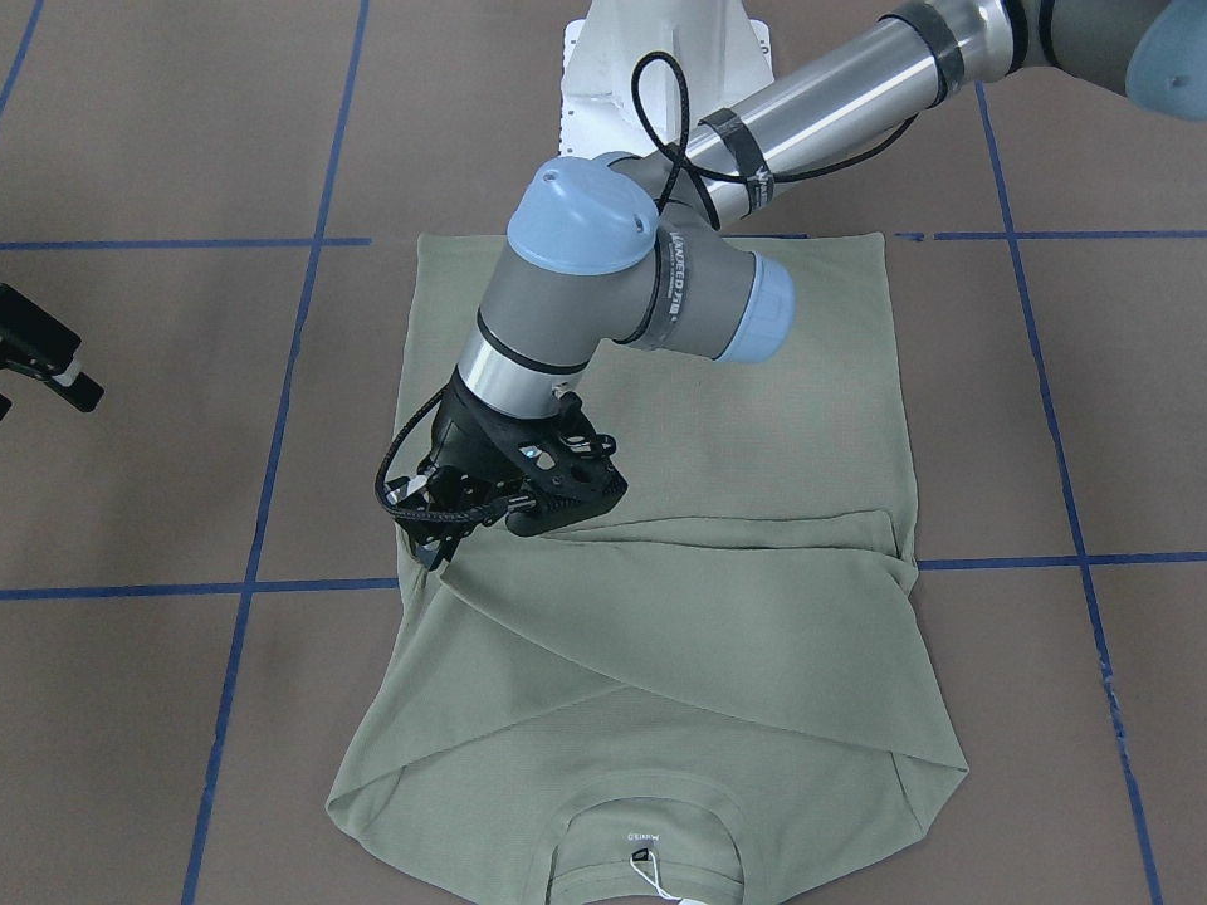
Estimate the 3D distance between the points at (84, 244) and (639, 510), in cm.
70.0
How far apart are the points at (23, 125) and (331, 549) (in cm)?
68.4
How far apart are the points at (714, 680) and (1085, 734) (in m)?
0.34
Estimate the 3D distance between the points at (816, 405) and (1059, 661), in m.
0.34
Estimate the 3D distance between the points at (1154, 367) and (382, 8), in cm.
105.6
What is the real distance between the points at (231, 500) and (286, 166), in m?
0.42
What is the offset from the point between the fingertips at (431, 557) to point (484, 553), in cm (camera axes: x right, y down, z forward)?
0.2, 1.2, 13.6
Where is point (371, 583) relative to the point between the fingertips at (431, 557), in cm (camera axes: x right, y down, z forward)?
-10.6, 4.1, 14.2
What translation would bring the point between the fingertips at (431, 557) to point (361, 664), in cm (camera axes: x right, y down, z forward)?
-10.2, 10.9, 11.0
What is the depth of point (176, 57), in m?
1.08
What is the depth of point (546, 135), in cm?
105.8
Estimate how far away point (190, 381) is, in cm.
89.4
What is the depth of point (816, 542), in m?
0.83
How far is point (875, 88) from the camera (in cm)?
65.3
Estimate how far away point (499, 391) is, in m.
0.54
